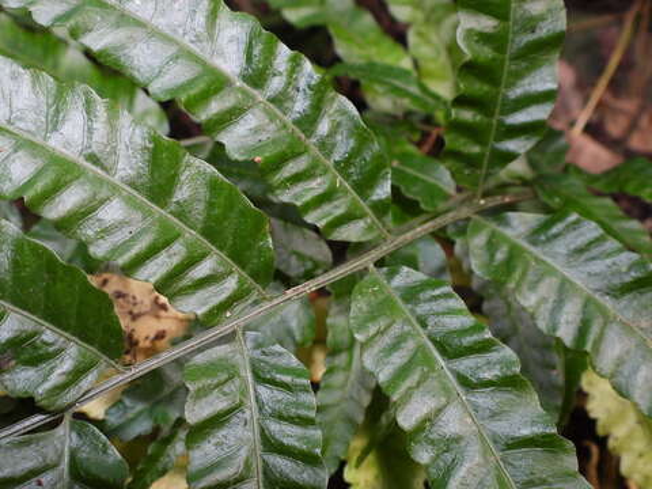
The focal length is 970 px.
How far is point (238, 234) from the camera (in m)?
0.330
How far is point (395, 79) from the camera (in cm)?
42.0
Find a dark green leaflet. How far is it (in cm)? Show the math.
Position in the image: (341, 386)
Edges: (333, 472), (345, 298)
Apparent span = sqrt((345 - 333)**2 + (472 - 298)**2) = 174 px
True span ~ 6.5 cm
Depth = focal length * true span / apparent span = 970 * 6.5 / 174 = 36.2 cm
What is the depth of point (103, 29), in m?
0.323
